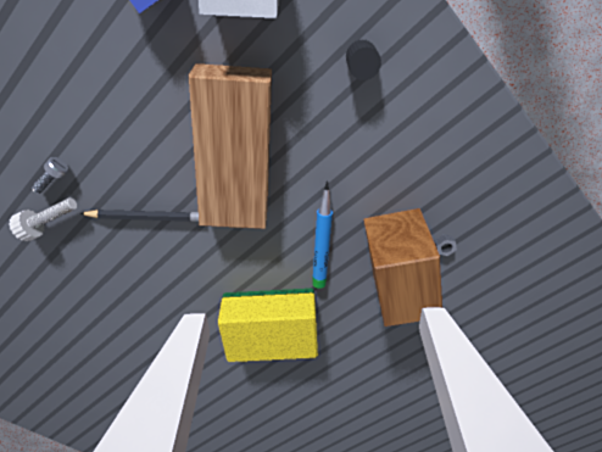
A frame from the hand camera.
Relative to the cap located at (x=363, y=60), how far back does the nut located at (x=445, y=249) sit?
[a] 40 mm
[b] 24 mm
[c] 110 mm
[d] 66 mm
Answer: [c]
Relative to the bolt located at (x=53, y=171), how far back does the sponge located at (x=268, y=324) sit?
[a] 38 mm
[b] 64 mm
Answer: [b]
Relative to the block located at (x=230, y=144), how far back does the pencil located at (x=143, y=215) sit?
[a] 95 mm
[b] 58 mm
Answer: [b]
